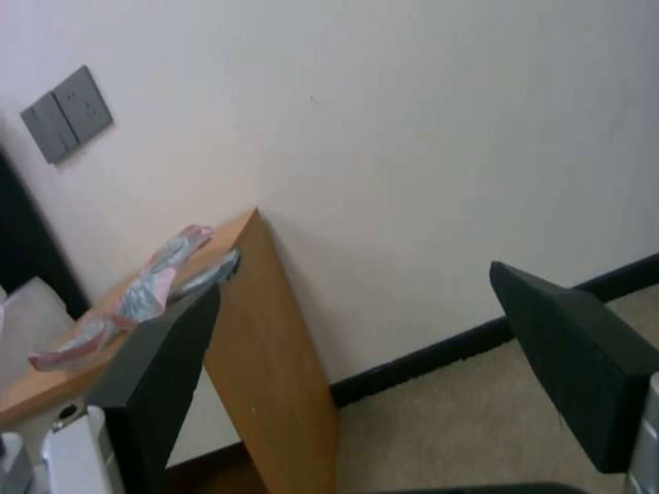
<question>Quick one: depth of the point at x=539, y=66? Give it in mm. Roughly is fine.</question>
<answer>592</answer>
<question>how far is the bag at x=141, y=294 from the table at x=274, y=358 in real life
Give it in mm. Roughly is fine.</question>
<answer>242</answer>
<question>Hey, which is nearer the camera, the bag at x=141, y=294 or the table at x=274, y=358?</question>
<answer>bag</answer>
